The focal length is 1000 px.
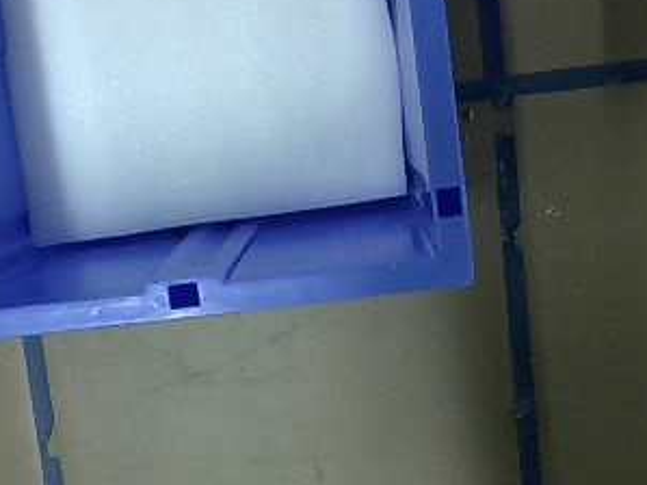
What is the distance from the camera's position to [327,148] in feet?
1.454

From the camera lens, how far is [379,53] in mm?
435

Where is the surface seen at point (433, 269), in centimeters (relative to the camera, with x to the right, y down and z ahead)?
(3.8, 0.9, 34.2)

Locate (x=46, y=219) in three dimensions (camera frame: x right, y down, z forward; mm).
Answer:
(-126, -10, 452)

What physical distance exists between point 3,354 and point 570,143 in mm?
295

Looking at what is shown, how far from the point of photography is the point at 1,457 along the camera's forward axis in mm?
508

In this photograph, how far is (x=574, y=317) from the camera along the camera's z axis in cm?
48.3

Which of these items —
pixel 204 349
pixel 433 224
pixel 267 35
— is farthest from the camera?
pixel 204 349

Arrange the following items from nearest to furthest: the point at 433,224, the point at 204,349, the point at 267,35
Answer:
the point at 433,224, the point at 267,35, the point at 204,349

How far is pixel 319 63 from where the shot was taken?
17.22 inches

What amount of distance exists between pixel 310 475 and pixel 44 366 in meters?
0.144

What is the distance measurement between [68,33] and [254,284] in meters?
0.168

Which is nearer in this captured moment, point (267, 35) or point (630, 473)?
point (267, 35)

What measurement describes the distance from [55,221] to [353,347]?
6.08 inches

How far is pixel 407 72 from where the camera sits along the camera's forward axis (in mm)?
384

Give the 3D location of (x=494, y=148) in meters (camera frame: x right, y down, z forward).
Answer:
(0.080, -0.044, 0.471)

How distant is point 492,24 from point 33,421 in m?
0.297

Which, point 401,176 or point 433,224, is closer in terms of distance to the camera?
point 433,224

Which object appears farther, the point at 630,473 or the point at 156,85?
the point at 630,473

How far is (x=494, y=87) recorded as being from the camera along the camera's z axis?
466 mm

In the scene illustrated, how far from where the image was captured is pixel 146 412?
1.643 feet

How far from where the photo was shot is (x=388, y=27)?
1.420 ft

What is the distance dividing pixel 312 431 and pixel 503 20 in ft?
0.716
